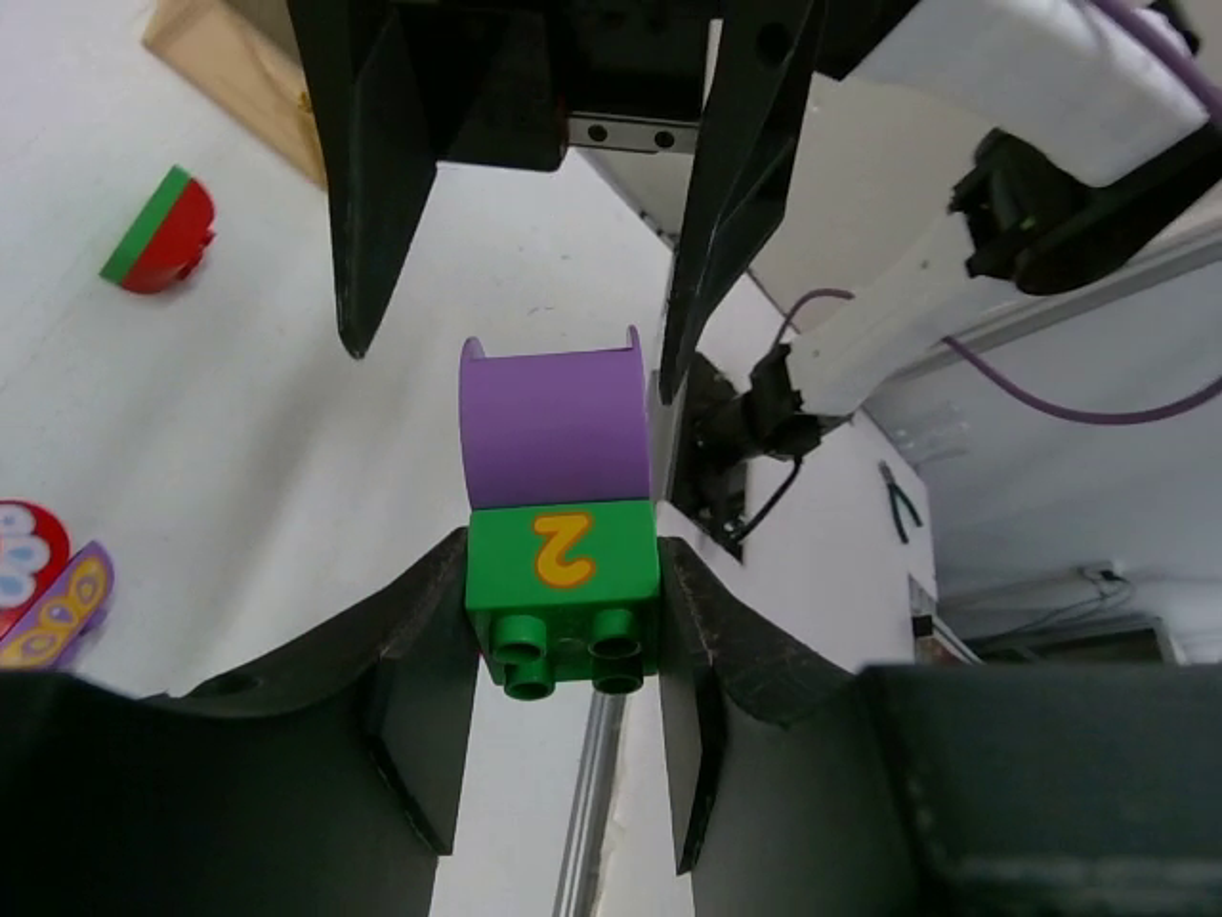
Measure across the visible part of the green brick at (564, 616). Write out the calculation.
Actual span ≈ 3.2 cm
Edge pixels: (558, 507), (568, 679)
Span in the image = √((568 − 558)² + (679 − 507)²) = 172 px
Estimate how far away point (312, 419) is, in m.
0.44
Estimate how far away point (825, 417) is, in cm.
62.5
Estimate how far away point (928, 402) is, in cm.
111.2
